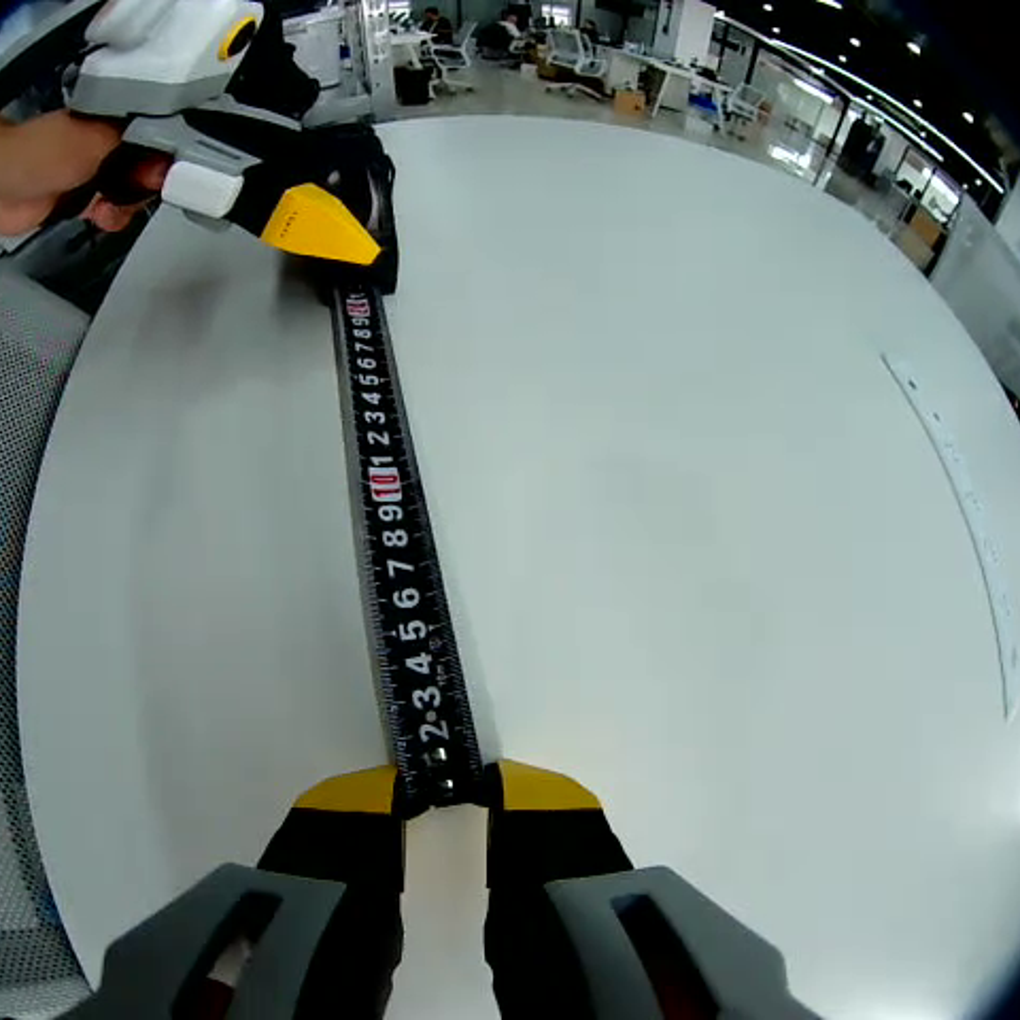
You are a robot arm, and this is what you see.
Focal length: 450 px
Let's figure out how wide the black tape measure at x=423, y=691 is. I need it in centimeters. 2.0 cm.
